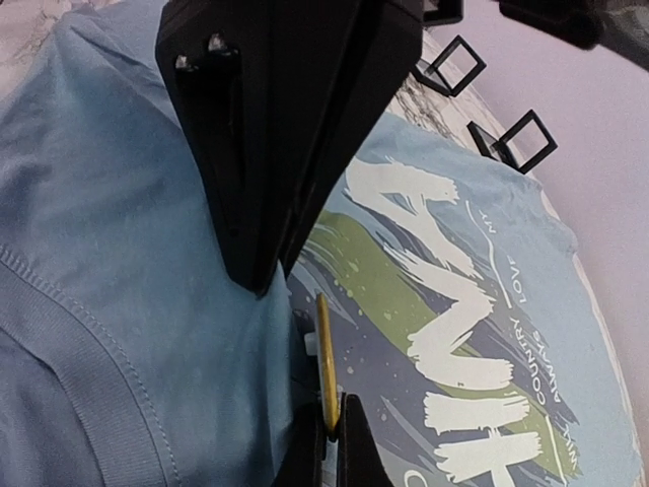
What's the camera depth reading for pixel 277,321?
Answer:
119mm
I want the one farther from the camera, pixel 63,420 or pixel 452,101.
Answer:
pixel 452,101
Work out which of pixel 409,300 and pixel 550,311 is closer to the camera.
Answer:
pixel 409,300
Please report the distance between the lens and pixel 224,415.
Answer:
100mm
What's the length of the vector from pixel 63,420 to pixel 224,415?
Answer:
51mm
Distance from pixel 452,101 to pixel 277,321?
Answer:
441mm
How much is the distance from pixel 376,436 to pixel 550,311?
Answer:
257mm
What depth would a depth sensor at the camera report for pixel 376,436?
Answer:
126mm
